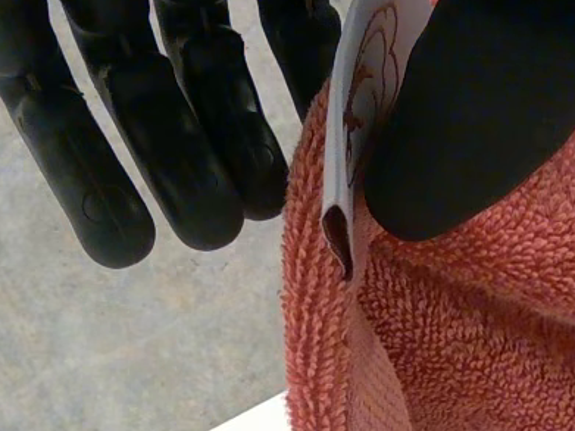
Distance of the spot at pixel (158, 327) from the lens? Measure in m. That's 0.609m.
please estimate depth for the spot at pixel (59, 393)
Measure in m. Approximately 0.589m.
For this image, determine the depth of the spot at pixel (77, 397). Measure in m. It's 0.592m away.
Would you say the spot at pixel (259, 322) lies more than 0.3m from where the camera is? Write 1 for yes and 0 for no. 1
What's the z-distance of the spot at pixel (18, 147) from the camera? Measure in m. About 0.594m from the camera.
